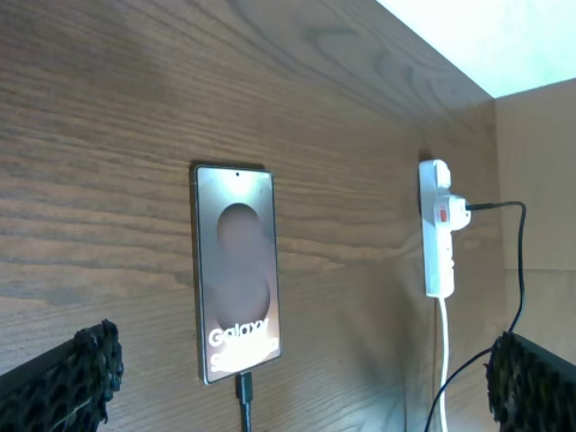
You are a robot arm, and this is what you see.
Which is closer to the camera if you compare pixel (10, 82) and pixel (335, 279)? pixel (10, 82)
Is it pixel (192, 196) or pixel (331, 174) that's farther from the camera? pixel (331, 174)
Of pixel (315, 183) and pixel (441, 217), is the latter farther from the camera? yes
Estimate the true distance between pixel (192, 196) and pixel (335, 279). Answer in mm. 191 millimeters
